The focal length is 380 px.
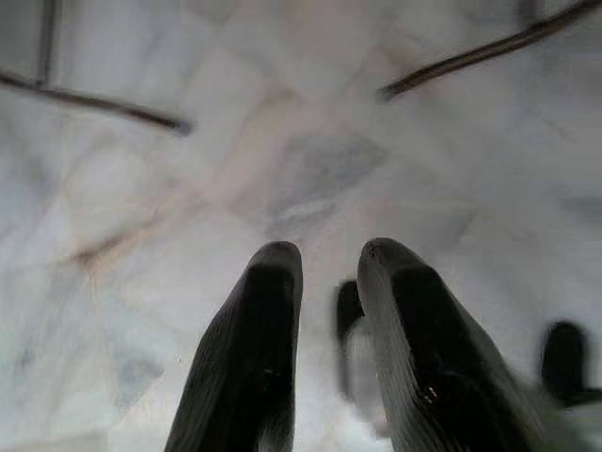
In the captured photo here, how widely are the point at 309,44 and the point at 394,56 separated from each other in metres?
0.177

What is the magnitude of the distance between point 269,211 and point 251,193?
0.051m

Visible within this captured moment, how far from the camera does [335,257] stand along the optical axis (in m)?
0.666

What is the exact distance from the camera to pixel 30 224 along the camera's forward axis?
30.91 inches

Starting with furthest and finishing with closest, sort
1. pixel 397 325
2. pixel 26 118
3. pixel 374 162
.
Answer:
pixel 26 118
pixel 374 162
pixel 397 325

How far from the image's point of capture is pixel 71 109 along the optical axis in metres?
0.814

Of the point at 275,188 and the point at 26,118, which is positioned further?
the point at 26,118

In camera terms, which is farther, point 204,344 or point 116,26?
point 116,26

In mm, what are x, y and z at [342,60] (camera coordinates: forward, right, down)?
(782, 82, -341)

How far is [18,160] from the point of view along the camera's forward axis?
813 millimetres

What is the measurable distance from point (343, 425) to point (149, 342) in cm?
36.8

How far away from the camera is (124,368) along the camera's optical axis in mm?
684

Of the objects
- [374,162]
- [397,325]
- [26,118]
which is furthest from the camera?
[26,118]

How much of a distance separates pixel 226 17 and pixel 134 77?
0.234m

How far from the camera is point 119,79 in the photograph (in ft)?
2.649

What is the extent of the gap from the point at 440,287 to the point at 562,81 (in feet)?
3.021

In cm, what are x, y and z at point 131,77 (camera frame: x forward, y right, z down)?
(80.6, -36.4, -31.6)

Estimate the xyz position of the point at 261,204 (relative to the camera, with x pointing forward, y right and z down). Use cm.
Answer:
(70.3, -7.7, -4.0)

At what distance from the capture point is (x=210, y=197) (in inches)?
28.63

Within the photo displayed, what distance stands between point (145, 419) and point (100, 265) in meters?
0.297

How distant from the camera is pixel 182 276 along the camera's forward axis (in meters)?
0.699

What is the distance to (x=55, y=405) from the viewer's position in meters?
0.694
